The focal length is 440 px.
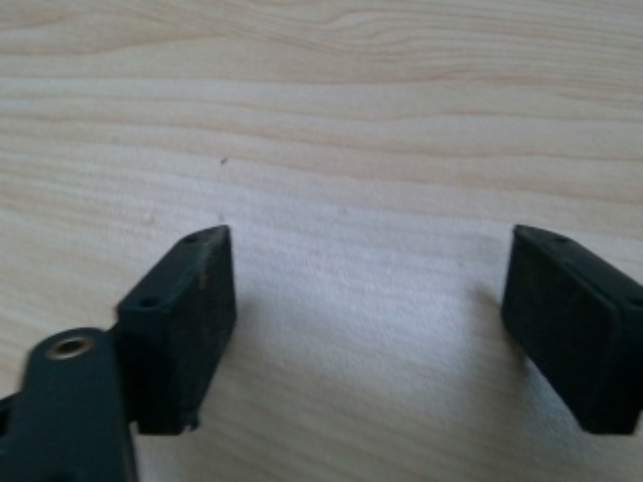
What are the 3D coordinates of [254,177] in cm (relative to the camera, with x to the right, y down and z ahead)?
(-1.9, -1.8, 12.7)

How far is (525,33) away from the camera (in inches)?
6.07

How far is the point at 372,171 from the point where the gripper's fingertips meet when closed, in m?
0.030

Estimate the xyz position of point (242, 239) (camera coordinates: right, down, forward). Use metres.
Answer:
(-0.021, 0.000, 0.117)

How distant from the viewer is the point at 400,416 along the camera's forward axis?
0.311ft

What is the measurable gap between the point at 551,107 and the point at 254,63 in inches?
3.90

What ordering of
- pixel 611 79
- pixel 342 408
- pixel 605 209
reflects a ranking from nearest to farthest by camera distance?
pixel 342 408
pixel 605 209
pixel 611 79

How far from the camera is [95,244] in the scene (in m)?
0.118

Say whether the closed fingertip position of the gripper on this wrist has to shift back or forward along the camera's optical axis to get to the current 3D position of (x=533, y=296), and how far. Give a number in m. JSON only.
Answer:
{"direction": "back", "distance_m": 0.032}

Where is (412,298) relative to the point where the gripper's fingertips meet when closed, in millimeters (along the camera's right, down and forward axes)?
(10, 8, -4)

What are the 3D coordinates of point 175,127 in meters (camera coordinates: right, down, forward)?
(-0.045, -0.035, 0.137)

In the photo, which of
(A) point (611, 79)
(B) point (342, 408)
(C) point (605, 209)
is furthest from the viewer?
(A) point (611, 79)

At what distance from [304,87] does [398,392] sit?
0.326ft

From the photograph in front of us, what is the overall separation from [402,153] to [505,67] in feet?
0.175

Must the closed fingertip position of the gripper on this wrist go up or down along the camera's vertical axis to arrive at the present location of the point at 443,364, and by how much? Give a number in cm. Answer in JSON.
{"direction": "down", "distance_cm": 2.2}

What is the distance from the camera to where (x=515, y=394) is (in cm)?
9.6

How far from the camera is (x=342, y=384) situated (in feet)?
0.323

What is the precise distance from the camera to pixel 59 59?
15.4 centimetres

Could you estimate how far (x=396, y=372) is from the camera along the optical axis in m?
0.099

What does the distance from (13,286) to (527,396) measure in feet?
0.418

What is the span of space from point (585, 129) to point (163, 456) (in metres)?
0.145

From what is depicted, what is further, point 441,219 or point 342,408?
point 441,219

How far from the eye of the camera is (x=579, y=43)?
151mm

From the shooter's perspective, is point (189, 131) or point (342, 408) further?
point (189, 131)

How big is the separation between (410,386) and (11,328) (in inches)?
3.80

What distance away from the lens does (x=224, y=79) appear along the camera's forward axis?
14.7cm
